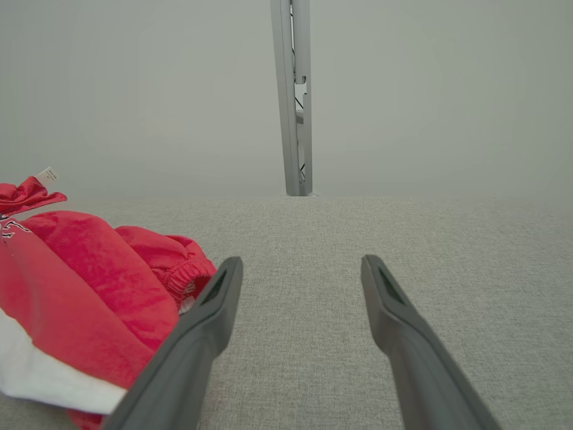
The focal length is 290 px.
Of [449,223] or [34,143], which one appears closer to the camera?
[449,223]

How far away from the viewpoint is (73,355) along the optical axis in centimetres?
13.5

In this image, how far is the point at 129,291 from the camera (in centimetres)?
18.9

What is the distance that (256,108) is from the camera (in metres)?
0.659

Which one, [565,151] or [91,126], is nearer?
[565,151]

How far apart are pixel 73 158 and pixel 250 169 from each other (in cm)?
45.6

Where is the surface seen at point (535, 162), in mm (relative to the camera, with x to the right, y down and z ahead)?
(545, -116, 626)

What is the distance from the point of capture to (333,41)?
58.8 cm

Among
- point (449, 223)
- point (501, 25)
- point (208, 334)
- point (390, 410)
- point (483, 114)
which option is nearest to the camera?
point (208, 334)

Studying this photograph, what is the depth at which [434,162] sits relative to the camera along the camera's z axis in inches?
26.06

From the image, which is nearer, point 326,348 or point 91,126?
point 326,348

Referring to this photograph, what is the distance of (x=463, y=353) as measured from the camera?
17.8 cm

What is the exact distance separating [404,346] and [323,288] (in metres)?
0.173

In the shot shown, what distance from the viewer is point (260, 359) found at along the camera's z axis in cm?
18.5

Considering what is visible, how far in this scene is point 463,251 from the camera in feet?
0.909

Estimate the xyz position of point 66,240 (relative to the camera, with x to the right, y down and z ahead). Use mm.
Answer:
(-170, 20, 230)

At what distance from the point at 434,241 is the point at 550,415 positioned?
0.176 meters

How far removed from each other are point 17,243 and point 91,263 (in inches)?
1.97

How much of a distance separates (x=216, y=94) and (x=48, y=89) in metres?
0.394

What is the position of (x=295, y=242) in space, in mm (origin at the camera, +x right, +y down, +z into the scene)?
(9, 29, 306)

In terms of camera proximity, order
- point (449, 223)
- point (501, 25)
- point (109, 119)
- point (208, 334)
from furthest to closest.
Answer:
point (109, 119) > point (501, 25) > point (449, 223) > point (208, 334)

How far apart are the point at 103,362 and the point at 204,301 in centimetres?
9.1

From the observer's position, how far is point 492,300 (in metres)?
0.217
